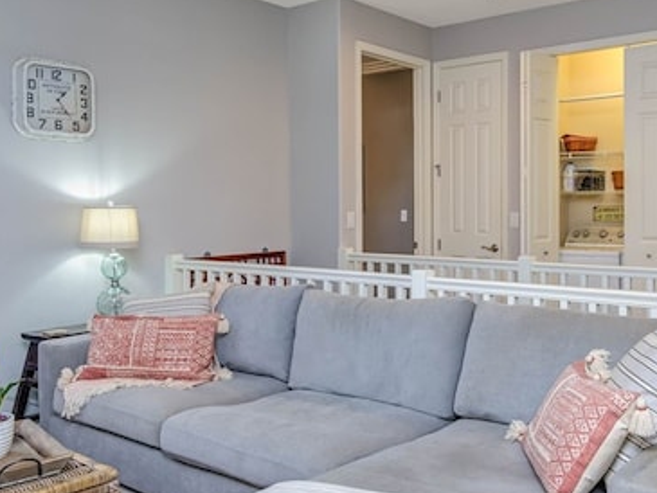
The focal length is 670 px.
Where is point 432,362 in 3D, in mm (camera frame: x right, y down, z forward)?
(406, 444, 2596)

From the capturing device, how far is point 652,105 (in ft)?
14.8

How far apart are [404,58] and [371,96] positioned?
1.51 metres

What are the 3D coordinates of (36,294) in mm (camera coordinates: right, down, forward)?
(-1590, 252, 3983)

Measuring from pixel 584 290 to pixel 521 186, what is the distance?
2688 millimetres

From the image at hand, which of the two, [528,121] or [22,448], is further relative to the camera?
[528,121]

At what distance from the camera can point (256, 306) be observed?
333cm

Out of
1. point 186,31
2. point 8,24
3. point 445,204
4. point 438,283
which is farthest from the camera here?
point 445,204

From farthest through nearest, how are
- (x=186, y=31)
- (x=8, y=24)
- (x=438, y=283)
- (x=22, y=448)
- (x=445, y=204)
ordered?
(x=445, y=204)
(x=186, y=31)
(x=8, y=24)
(x=438, y=283)
(x=22, y=448)

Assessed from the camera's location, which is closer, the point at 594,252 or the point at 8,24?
the point at 8,24

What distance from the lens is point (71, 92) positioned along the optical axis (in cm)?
405

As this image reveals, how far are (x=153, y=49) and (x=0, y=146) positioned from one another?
1136 mm

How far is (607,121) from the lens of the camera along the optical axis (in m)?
5.80

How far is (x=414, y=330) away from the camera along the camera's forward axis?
8.81ft

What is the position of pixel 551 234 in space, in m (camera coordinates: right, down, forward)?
(1.80, -0.09, 5.25)

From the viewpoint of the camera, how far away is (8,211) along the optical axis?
385cm

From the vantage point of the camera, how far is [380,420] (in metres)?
2.54

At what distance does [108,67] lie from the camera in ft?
13.8

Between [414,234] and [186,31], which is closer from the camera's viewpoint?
[186,31]

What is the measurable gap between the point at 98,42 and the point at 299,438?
2892 mm

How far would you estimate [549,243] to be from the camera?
5233 mm

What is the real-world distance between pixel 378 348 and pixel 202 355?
0.90m

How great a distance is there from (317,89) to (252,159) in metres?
0.70
